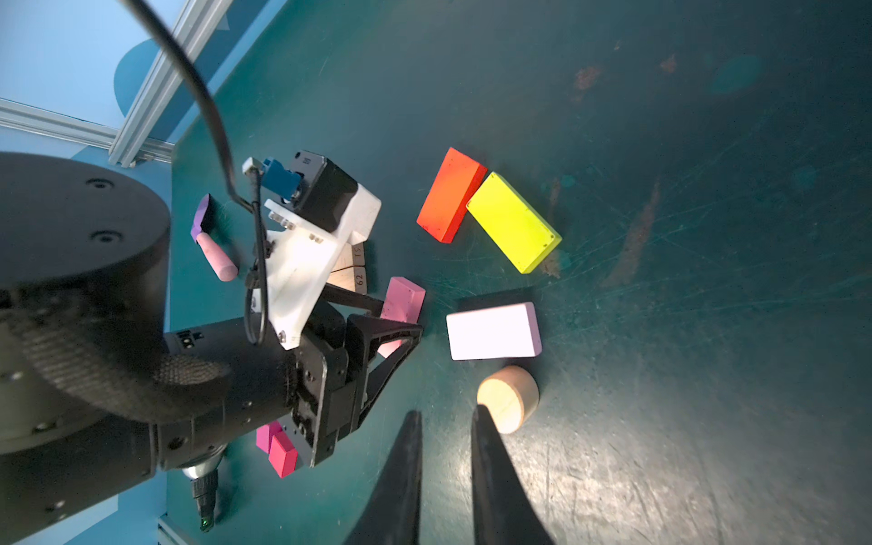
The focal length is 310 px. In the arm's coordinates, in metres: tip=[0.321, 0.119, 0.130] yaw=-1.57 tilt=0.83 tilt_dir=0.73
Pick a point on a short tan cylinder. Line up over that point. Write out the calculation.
Short tan cylinder: pixel (507, 398)
Spot straight below the gripper: (548, 355)
Error right in the picture ≈ -0.015 m
Error up in the picture ≈ -0.019 m
Picture right, in the arm's axes = (cos(yaw), sin(yaw)) = (cos(-1.57), sin(-1.57)) = (0.001, -1.000)
Picture up, in the arm's axes = (-sin(yaw), cos(yaw)) = (1.000, 0.001)
Move = error right · picture right + error up · picture up = -0.015 · (0.001, -1.000) + (-0.019) · (1.000, 0.001) = (-0.019, 0.015) m
Target = tip + move = (0.321, 0.119) + (-0.019, 0.015) = (0.302, 0.134) m
Length of the move = √((-0.019)² + 0.015²) = 0.024 m
Lined up already (within 0.02 m)? 0.024 ≥ 0.02, so no
